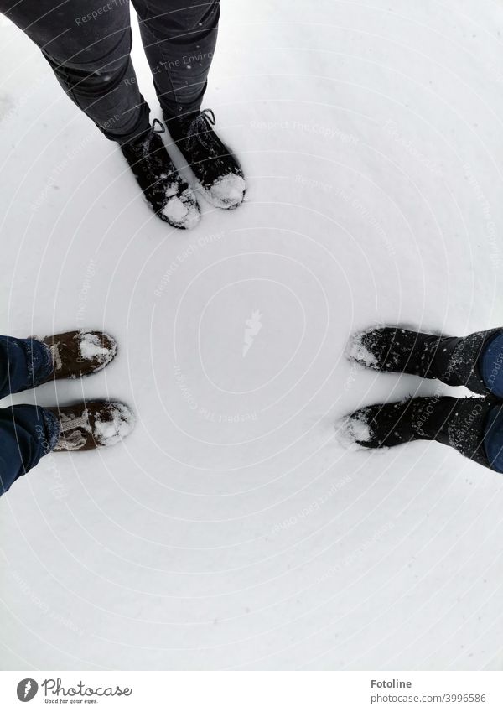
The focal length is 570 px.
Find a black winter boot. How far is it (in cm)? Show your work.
Pixel: (424, 423)
Edge pixels: (342, 423), (484, 425)
Apparent span = sqrt((484 - 342)^2 + (425 - 423)^2) = 142 px
True span: about 31.9 cm
Distance = focal length * true span / apparent span = 570 * 31.9 / 142 = 128.0 cm
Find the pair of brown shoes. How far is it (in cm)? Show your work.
Pixel: (88, 413)
Edge pixels: (75, 331), (96, 447)
Apparent span = sqrt((96 - 75)^2 + (447 - 331)^2) = 118 px
True span: about 26.6 cm
Distance = focal length * true span / apparent span = 570 * 26.6 / 118 = 128.5 cm
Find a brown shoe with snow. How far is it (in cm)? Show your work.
Pixel: (92, 424)
Edge pixels: (59, 430), (134, 418)
Apparent span = sqrt((134 - 59)^2 + (430 - 418)^2) = 76 px
True span: about 17.1 cm
Distance = focal length * true span / apparent span = 570 * 17.1 / 76 = 128.2 cm
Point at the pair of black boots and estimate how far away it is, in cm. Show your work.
Pixel: (200, 162)
Edge pixels: (135, 137), (241, 202)
Apparent span = sqrt((241 - 135)^2 + (202 - 137)^2) = 124 px
True span: about 28.1 cm
Distance = focal length * true span / apparent span = 570 * 28.1 / 124 = 129.2 cm
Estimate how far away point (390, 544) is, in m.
1.380
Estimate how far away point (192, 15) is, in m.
0.913
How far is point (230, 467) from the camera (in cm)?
134.5
